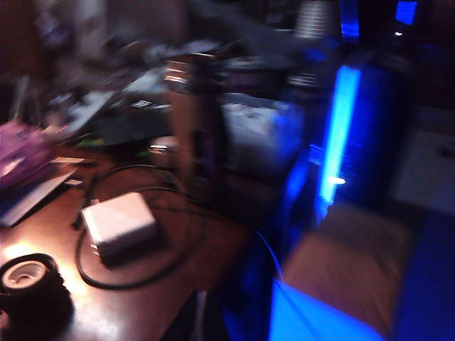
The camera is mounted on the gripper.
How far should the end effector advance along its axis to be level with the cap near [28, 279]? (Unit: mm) about 167 millimeters
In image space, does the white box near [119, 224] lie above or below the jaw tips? above
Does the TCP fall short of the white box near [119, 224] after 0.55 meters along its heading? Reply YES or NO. NO
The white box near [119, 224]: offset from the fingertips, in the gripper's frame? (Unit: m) 0.146 meters to the left, 0.204 meters down, 0.263 meters forward
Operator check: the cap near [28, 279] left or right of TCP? left
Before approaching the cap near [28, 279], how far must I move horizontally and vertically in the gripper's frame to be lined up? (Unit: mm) 212 millimeters to the left, 199 millimeters down
